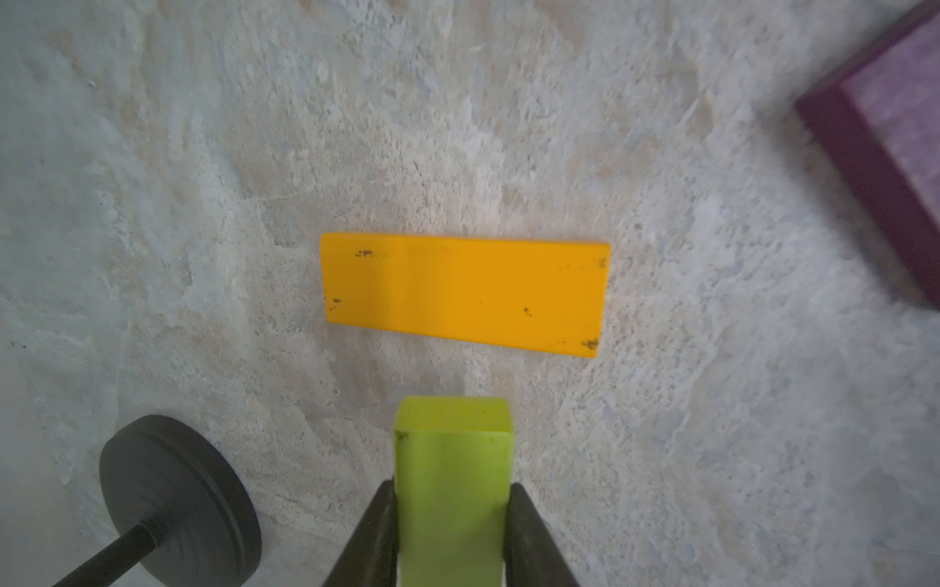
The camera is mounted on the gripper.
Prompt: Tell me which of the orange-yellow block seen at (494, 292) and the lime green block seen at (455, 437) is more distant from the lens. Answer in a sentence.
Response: Comparing how far the orange-yellow block seen at (494, 292) and the lime green block seen at (455, 437) are from the camera, the farther is the orange-yellow block.

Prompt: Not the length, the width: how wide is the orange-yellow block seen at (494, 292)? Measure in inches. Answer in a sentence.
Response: The orange-yellow block seen at (494, 292) has a width of 1.1 inches.

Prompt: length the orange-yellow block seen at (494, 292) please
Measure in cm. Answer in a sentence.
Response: Taking its longest dimension, the orange-yellow block seen at (494, 292) measures about 8.9 centimetres.

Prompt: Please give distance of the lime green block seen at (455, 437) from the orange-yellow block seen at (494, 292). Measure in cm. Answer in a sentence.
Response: The straight-line distance between the lime green block seen at (455, 437) and the orange-yellow block seen at (494, 292) is 4.0 centimetres.

